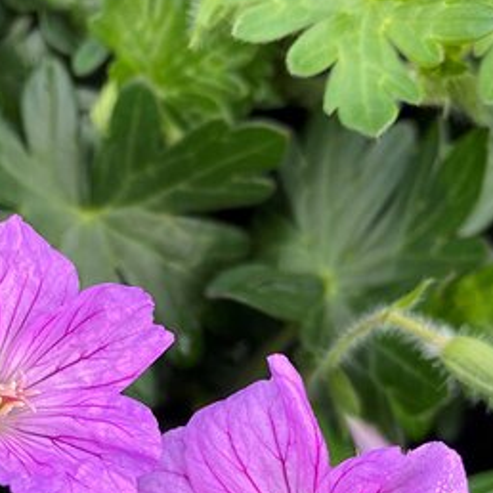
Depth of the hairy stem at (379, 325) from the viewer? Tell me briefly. The hairy stem at (379, 325) sits about 27.3 centimetres away.
